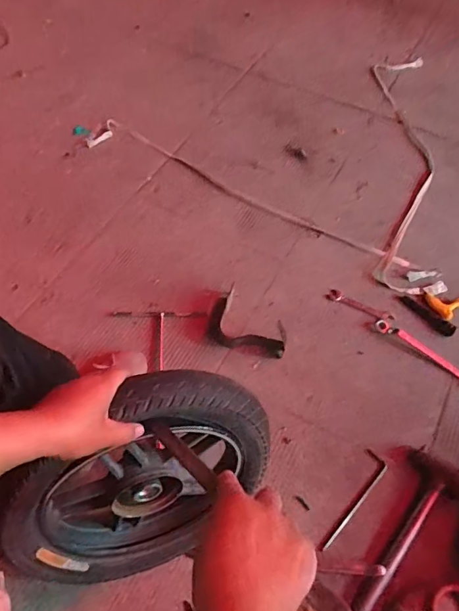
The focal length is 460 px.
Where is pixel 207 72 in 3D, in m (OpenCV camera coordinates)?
(-0.065, -0.683, 1.342)

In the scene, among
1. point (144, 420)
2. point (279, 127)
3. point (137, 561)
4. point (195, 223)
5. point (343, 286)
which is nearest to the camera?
point (144, 420)

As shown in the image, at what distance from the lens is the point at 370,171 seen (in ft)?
3.780

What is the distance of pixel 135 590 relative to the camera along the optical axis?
686 mm

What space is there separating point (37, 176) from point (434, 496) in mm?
1102

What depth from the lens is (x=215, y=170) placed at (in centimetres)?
117.1

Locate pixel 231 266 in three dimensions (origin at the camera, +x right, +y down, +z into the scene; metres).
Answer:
(0.005, -0.086, 1.003)

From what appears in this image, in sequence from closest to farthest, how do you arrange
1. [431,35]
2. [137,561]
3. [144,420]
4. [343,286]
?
[144,420] < [137,561] < [343,286] < [431,35]

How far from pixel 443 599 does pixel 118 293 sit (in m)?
0.760

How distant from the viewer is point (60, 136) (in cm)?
123.4

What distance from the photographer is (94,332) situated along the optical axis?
0.906m

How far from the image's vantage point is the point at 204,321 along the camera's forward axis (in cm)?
92.2

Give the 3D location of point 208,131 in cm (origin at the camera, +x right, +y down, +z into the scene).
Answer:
(-5.6, -47.6, 124.9)

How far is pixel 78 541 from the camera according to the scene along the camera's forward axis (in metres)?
0.619

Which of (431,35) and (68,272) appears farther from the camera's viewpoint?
(431,35)

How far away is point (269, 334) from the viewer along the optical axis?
0.900 meters

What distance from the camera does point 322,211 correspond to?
1.082 m

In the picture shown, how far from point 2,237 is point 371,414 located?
88.8 centimetres

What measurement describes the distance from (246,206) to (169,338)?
1.336 ft

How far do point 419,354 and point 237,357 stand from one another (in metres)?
0.354

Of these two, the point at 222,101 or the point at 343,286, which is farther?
the point at 222,101

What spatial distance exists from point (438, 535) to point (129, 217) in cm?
87.7

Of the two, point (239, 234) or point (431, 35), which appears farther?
point (431, 35)
